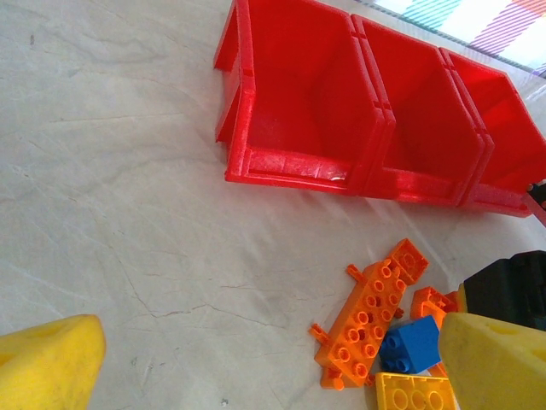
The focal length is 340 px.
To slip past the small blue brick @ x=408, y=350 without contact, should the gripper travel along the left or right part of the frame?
Left.
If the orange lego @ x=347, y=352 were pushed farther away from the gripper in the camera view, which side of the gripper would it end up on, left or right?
Right.
